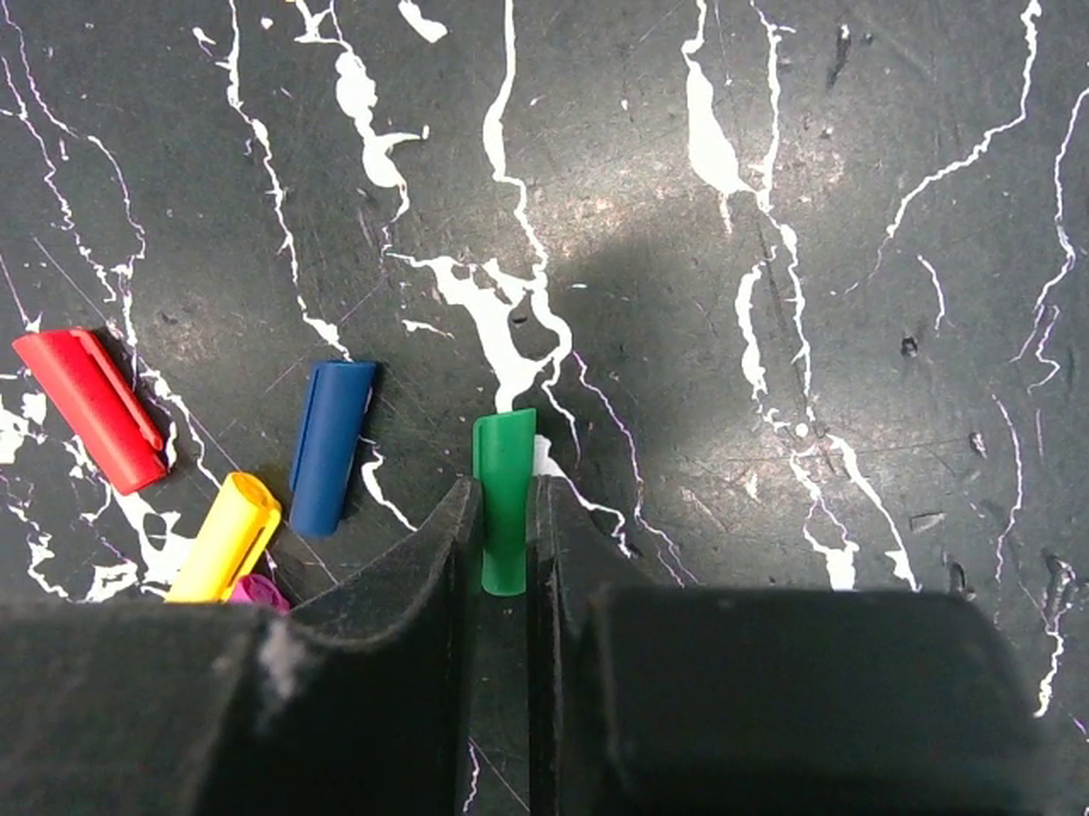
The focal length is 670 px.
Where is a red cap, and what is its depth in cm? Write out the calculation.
Position in the image: (91, 410)
Edge pixels: (45, 330), (154, 482)
Size in the image = √((154 − 45)² + (482 − 330)²) = 187 px
Physical size ≈ 4.1 cm
Depth = focal length × physical size ÷ size in the image = 670 × 4.1 ÷ 187 = 14.7 cm
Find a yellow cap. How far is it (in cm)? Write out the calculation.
Position in the image: (227, 536)
Edge pixels: (198, 532), (256, 561)
Size in the image = √((256 − 198)² + (561 − 532)²) = 65 px
Physical size ≈ 1.5 cm
Depth = focal length × physical size ÷ size in the image = 670 × 1.5 ÷ 65 = 15.5 cm
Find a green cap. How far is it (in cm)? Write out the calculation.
Position in the image: (502, 468)
Edge pixels: (497, 595), (505, 413)
Size in the image = √((505 − 497)² + (595 − 413)²) = 182 px
Physical size ≈ 4.0 cm
Depth = focal length × physical size ÷ size in the image = 670 × 4.0 ÷ 182 = 14.7 cm
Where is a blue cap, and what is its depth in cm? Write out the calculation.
Position in the image: (332, 446)
Edge pixels: (308, 535), (347, 361)
Size in the image = √((347 − 308)² + (535 − 361)²) = 178 px
Physical size ≈ 4.1 cm
Depth = focal length × physical size ÷ size in the image = 670 × 4.1 ÷ 178 = 15.4 cm
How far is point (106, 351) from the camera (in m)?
0.156
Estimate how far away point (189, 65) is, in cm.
14.3
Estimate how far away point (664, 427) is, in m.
0.148
